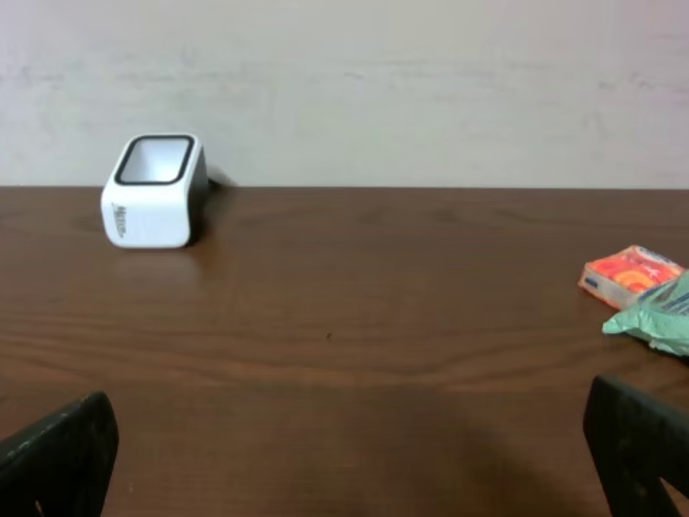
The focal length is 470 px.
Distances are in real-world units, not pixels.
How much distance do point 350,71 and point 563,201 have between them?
1.000ft

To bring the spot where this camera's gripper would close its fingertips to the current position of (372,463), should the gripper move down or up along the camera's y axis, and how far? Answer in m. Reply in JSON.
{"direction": "down", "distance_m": 0.086}

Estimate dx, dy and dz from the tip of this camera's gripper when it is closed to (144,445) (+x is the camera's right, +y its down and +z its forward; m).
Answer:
(-0.122, 0.081, 0.189)

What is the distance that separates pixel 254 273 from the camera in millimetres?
446

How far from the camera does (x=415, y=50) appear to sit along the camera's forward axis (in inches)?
21.00

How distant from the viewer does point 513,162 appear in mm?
597

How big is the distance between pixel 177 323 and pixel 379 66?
36.7cm

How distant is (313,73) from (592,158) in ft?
1.20

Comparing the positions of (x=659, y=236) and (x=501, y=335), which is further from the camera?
(x=659, y=236)

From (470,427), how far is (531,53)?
0.44 meters

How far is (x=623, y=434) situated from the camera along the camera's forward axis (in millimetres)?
84

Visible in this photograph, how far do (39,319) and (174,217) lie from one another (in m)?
0.15

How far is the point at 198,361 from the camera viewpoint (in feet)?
1.14

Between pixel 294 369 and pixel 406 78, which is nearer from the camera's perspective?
pixel 294 369

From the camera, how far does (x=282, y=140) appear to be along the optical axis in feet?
1.94

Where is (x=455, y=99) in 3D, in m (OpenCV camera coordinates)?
(0.134, -0.191, 0.559)

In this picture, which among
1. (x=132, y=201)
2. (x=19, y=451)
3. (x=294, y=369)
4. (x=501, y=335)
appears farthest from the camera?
(x=132, y=201)

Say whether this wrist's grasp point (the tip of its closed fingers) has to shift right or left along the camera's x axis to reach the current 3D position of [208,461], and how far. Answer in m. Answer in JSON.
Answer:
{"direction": "left", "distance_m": 0.080}

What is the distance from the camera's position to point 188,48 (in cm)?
54.0

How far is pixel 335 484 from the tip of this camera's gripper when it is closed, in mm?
191

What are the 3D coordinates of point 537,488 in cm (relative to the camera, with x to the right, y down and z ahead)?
(10.7, 12.8, 25.9)

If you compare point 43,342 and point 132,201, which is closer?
point 43,342

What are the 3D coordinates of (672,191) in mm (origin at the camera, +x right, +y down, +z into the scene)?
(426, -87, 603)

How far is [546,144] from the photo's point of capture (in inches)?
22.98

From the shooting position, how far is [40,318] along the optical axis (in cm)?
39.1

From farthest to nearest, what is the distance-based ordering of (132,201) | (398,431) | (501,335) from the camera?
1. (132,201)
2. (501,335)
3. (398,431)

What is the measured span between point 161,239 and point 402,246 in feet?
0.82
